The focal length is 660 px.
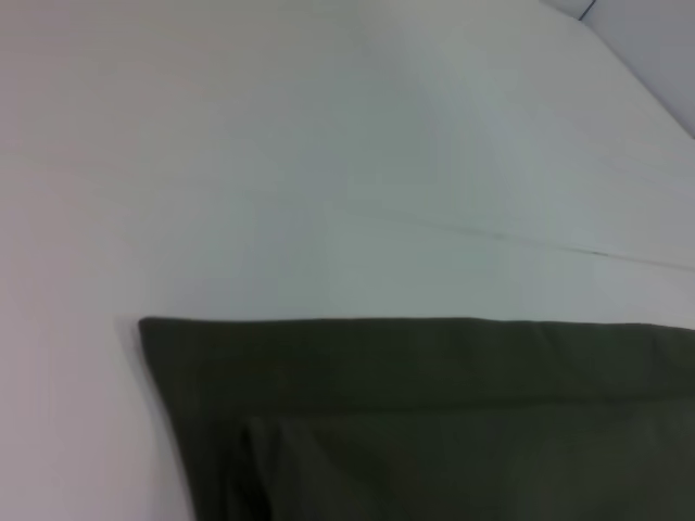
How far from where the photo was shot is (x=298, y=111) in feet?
1.445

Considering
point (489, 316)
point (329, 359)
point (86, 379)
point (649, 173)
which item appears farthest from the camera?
point (649, 173)

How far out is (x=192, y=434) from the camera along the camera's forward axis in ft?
0.810

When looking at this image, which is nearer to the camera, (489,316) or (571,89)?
(489,316)

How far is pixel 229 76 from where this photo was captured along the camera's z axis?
1.403ft

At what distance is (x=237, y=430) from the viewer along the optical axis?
0.255m

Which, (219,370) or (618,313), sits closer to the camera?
(219,370)

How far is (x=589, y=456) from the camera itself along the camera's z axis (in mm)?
349

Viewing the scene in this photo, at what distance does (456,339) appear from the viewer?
0.358 meters

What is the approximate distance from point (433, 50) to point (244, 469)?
0.505 m

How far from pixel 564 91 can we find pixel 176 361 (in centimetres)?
64.2

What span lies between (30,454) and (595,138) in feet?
2.121

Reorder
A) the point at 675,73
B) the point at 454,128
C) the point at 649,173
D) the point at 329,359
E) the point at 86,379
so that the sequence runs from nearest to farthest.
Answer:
the point at 86,379, the point at 329,359, the point at 454,128, the point at 649,173, the point at 675,73

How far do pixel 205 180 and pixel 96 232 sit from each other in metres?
0.074

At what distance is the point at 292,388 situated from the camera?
11.04 inches

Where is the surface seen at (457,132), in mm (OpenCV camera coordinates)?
(96, -107, 544)

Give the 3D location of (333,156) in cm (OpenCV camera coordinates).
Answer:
(-0.4, -6.9, 42.4)

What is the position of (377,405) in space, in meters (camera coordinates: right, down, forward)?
(0.017, 0.064, 0.297)

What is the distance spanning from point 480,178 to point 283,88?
0.165 m

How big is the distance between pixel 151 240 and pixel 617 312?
33.0 centimetres

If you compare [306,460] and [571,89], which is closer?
[306,460]

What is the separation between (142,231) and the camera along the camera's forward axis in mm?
302

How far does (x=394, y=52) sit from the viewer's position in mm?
593
